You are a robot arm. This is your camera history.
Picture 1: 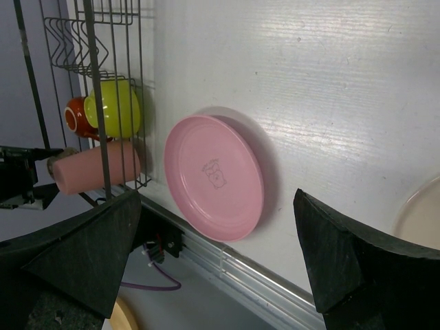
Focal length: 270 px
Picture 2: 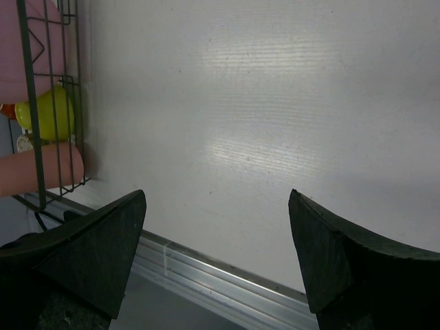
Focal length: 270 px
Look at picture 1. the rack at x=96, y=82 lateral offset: left by 17.0 centimetres
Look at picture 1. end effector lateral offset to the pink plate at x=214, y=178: left by 1.3 centimetres
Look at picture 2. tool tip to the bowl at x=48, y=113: 44.0 centimetres
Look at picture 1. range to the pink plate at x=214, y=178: 42.3 centimetres
